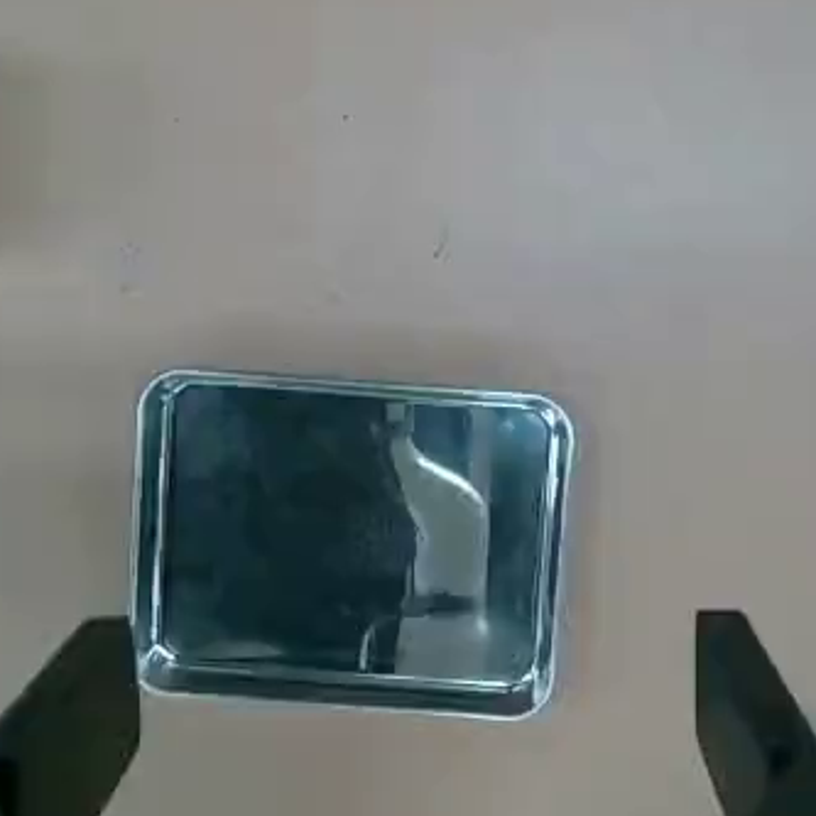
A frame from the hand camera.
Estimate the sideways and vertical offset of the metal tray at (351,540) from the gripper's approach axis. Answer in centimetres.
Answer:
7.0 cm left, 15.2 cm down
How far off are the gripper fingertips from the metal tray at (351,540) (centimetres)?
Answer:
44.8 cm
